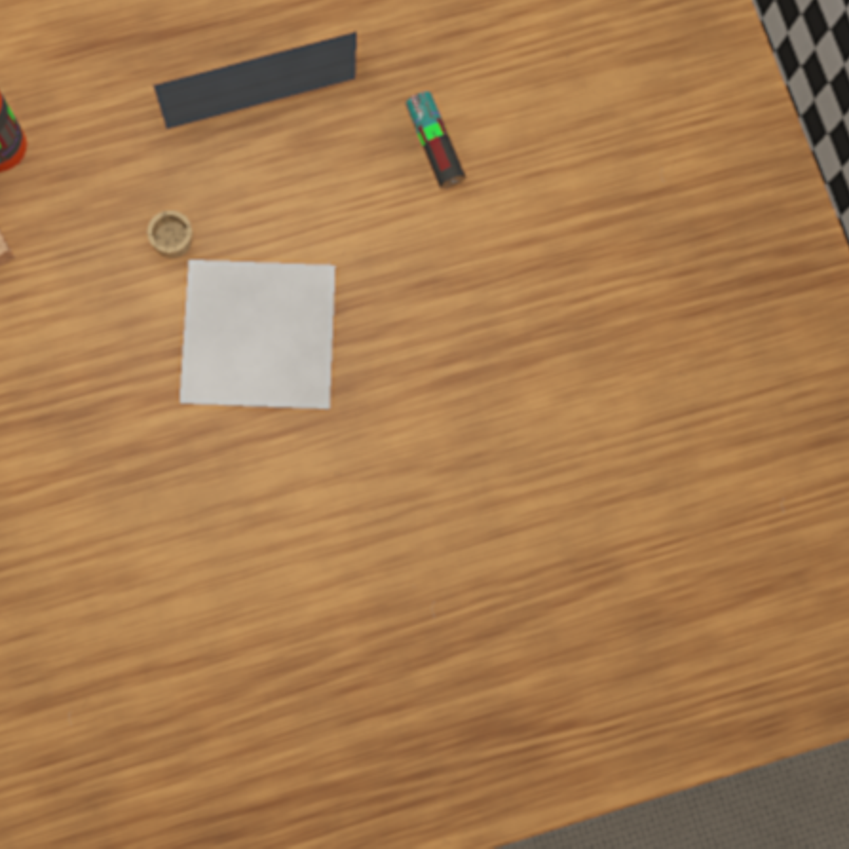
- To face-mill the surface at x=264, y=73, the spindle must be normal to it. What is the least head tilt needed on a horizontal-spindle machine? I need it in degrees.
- 0°
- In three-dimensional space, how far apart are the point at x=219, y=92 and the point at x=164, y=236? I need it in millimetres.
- 111 mm
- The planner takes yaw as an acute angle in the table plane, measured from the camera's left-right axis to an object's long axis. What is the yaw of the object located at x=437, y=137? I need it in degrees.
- 69°
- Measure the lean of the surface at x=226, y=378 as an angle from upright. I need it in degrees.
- 90°
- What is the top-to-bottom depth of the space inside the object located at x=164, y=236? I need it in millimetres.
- 14 mm
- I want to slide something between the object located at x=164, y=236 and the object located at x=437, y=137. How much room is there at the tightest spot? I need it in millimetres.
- 179 mm
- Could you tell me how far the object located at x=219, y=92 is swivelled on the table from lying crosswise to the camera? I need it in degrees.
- 17°
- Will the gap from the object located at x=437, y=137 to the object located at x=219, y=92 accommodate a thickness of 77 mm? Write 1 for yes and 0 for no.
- 0
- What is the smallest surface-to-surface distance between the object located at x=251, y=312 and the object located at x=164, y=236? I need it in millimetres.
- 6 mm
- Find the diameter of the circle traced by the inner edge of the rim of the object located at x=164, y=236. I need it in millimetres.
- 25 mm
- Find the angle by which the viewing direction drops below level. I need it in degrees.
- 79°
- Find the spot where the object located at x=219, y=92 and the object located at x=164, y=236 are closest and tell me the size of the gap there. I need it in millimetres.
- 70 mm
